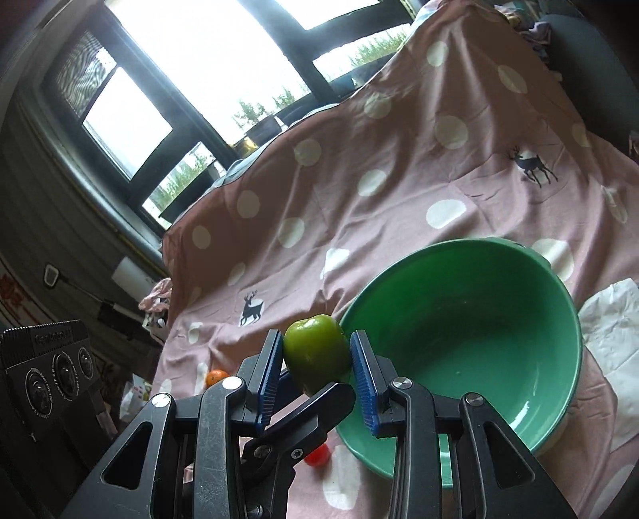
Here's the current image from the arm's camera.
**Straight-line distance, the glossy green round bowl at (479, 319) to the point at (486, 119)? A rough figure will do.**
~36 cm

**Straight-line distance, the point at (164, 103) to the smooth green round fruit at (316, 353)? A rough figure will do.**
~132 cm

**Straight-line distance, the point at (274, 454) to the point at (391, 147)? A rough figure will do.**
~51 cm

